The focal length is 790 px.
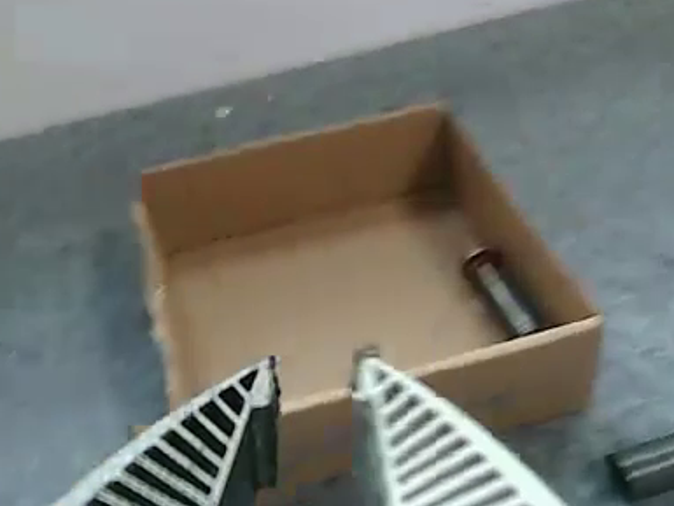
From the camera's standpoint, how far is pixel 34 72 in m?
0.468

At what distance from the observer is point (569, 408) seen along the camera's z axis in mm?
307

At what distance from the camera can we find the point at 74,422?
0.328 m

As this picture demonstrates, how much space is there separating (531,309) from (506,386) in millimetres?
56

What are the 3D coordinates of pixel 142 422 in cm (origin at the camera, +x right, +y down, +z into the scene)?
(-8.0, 7.0, 32.5)

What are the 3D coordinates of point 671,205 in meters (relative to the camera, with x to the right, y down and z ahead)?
(0.162, -0.023, 0.388)

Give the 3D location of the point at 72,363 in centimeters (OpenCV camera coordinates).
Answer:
(-11.8, 4.9, 35.2)

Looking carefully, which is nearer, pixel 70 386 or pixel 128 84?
pixel 70 386

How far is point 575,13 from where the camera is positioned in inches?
21.01

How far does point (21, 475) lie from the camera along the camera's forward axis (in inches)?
12.30

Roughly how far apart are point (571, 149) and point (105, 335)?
259 millimetres

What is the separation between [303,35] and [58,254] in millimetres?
210

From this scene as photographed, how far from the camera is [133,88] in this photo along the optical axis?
493mm

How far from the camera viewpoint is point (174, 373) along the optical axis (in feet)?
0.906

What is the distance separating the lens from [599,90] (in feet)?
1.529

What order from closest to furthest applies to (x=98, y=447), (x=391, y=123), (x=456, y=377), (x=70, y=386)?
(x=456, y=377), (x=98, y=447), (x=70, y=386), (x=391, y=123)

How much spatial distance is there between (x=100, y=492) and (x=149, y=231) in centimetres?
26.2

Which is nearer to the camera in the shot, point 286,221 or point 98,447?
point 98,447

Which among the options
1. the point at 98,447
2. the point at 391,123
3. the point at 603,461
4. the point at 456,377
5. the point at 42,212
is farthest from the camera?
the point at 42,212

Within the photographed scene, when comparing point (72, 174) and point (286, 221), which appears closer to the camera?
point (286, 221)

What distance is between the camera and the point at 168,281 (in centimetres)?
36.5

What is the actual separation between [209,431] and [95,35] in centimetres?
40.4

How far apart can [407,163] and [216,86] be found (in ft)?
0.563
